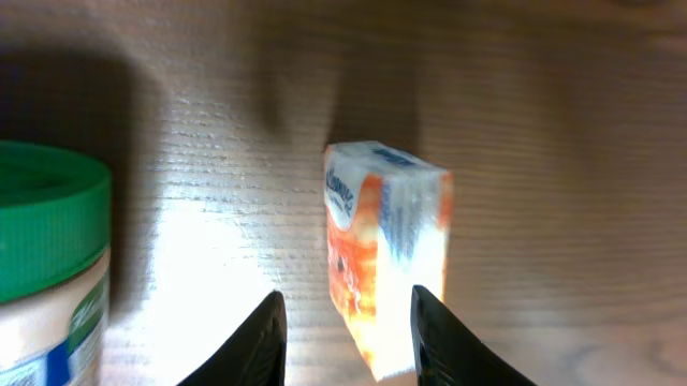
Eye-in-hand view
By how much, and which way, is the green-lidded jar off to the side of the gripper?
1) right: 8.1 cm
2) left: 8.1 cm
2)
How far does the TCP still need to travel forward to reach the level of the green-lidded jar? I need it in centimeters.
1.8 cm
